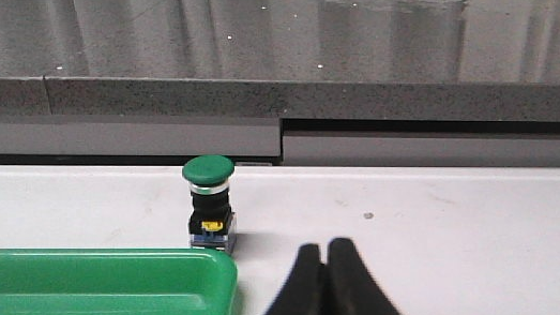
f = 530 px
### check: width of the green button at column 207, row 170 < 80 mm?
yes

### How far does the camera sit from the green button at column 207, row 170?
Looks like 39.4 cm.

